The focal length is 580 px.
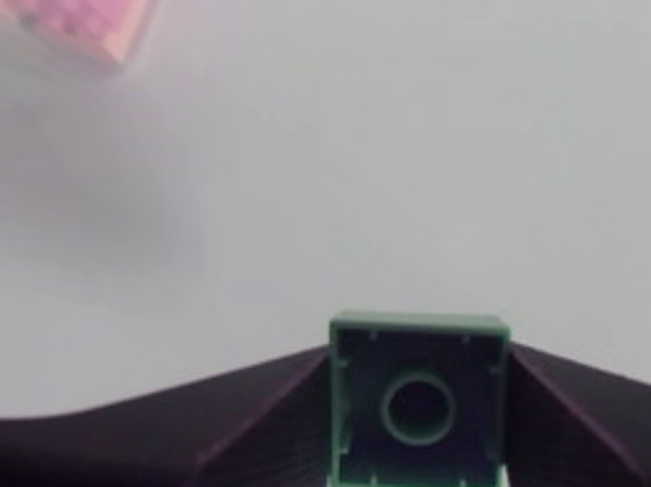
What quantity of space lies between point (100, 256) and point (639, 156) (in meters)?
0.182

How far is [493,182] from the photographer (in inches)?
6.79

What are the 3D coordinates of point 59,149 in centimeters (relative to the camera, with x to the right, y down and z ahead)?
(-9.8, -3.2, 19.6)

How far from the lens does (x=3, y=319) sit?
0.193 m

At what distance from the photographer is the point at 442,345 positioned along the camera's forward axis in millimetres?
95

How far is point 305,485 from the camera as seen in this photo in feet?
0.271

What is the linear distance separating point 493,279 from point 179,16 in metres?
0.141

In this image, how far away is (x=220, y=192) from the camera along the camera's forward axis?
18.5 cm

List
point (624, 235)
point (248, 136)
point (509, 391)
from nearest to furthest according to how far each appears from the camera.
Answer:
point (509, 391) → point (624, 235) → point (248, 136)

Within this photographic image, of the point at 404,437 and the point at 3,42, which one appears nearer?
the point at 404,437

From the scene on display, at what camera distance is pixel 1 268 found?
0.195 m

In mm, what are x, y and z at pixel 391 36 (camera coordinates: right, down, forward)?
(21, -68, 182)

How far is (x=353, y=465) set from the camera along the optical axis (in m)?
0.100

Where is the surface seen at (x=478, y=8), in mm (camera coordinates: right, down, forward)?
(50, -79, 179)

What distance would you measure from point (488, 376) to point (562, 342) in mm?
84

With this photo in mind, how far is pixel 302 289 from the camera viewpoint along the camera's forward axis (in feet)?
0.583

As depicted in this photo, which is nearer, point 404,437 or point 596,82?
point 404,437

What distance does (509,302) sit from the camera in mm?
168

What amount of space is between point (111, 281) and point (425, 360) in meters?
0.128

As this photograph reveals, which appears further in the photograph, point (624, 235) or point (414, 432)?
point (624, 235)

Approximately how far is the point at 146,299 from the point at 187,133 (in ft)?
0.184

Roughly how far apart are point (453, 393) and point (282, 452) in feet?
0.118

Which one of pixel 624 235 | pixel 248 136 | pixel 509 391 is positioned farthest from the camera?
pixel 248 136
